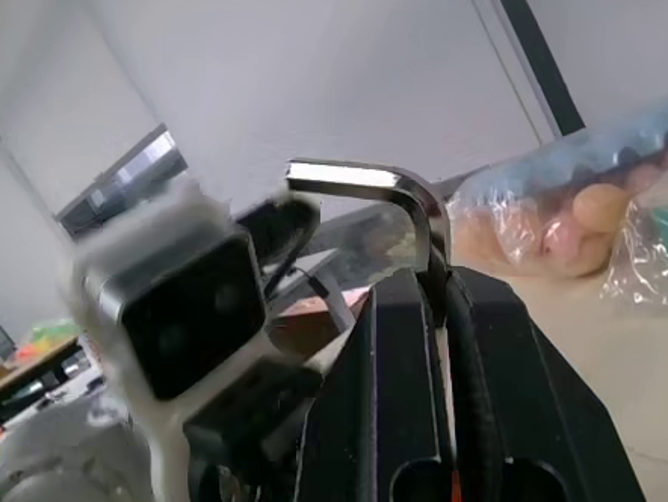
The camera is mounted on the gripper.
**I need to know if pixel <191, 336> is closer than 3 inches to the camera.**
no

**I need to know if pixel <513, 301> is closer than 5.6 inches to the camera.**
yes

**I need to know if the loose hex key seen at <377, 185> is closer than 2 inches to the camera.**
no

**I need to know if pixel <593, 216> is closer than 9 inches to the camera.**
no

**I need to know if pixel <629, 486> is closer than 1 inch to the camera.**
no

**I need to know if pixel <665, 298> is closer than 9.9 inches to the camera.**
no

